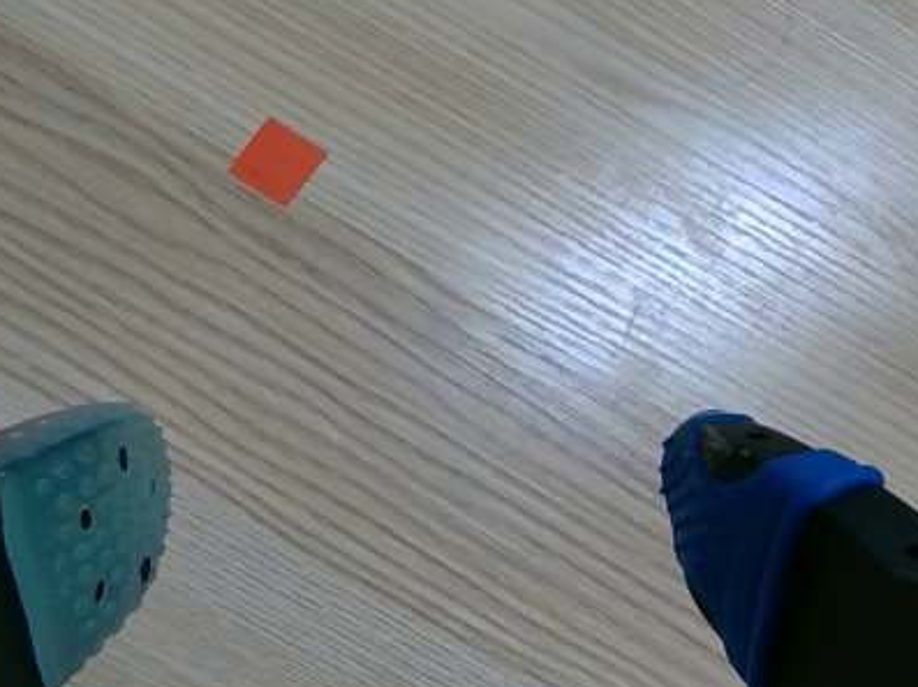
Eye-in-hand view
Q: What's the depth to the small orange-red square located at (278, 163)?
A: 9.9 inches
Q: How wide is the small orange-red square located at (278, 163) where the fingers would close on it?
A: 0.8 inches
